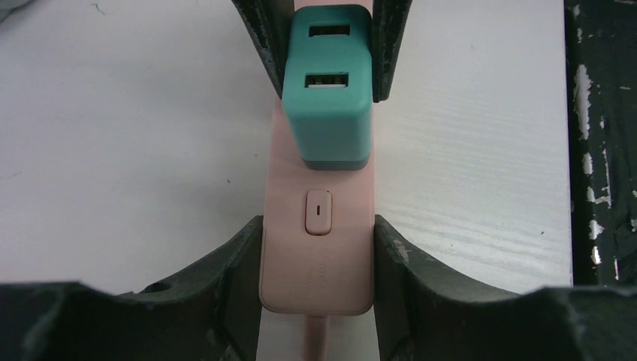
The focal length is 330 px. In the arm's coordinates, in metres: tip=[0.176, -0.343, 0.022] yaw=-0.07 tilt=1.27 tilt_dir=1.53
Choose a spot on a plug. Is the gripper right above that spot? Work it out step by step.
Plug: pixel (327, 97)
Spot straight below the gripper: (319, 222)
Offset right in the image ≈ 0.012 m
Offset up in the image ≈ 0.017 m
Image right, in the arm's axes = (cos(yaw), sin(yaw)) = (cos(-0.07), sin(-0.07)) = (0.998, -0.070)
Image up, in the arm's axes = (-sin(yaw), cos(yaw)) = (0.070, 0.998)
Move = offset right × image right + offset up × image up = 0.012 × (0.998, -0.070) + 0.017 × (0.070, 0.998) = (0.013, 0.016) m
Goal = tip + move = (0.176, -0.343) + (0.013, 0.016) = (0.189, -0.327) m
Distance to move = √(0.013² + 0.016²) = 0.021 m
Lined up (within 0.02 m)? 0.021 ≥ 0.02, so no
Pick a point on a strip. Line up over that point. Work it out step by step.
Strip: pixel (318, 286)
Spot straight below the gripper: (319, 222)
Offset right in the image ≈ 0.002 m
Offset up in the image ≈ -0.030 m
Image right, in the arm's axes = (cos(yaw), sin(yaw)) = (cos(-0.07), sin(-0.07)) = (0.998, -0.070)
Image up, in the arm's axes = (-sin(yaw), cos(yaw)) = (0.070, 0.998)
Move = offset right × image right + offset up × image up = 0.002 × (0.998, -0.070) + (-0.030) × (0.070, 0.998) = (0.000, -0.030) m
Goal = tip + move = (0.176, -0.343) + (0.000, -0.030) = (0.176, -0.373) m
Distance to move = √(0.000² + (-0.030)²) = 0.030 m
Lined up to begin with (within 0.02 m)? 0.030 ≥ 0.02, so no
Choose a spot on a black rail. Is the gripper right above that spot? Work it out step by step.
Black rail: pixel (602, 150)
Spot straight below the gripper: (319, 222)
Offset right in the image ≈ 0.144 m
Offset up in the image ≈ 0.036 m
Image right, in the arm's axes = (cos(yaw), sin(yaw)) = (cos(-0.07), sin(-0.07)) = (0.998, -0.070)
Image up, in the arm's axes = (-sin(yaw), cos(yaw)) = (0.070, 0.998)
Move = offset right × image right + offset up × image up = 0.144 × (0.998, -0.070) + 0.036 × (0.070, 0.998) = (0.146, 0.026) m
Goal = tip + move = (0.176, -0.343) + (0.146, 0.026) = (0.322, -0.317) m
Distance to move = √(0.146² + 0.026²) = 0.148 m
Lined up (within 0.02 m)? 0.148 ≥ 0.02, so no
